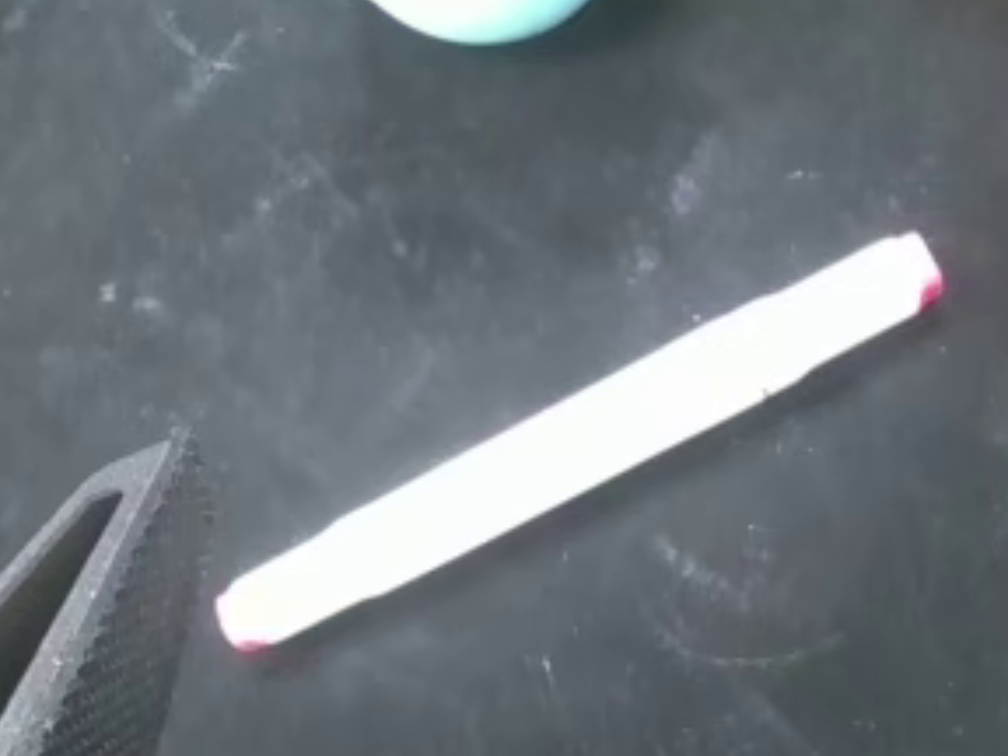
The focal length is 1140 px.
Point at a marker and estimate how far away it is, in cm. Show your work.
Pixel: (747, 355)
Opposite edges: (221, 626), (934, 260)
Size in pixels = sqrt((934 - 221)^2 + (626 - 260)^2) = 801 px
Actual size: about 15.5 cm
Distance = focal length * actual size / size in pixels = 1140 * 15.5 / 801 = 22.1 cm
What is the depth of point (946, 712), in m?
0.204
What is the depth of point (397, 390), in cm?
24.4
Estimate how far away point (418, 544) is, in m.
0.227
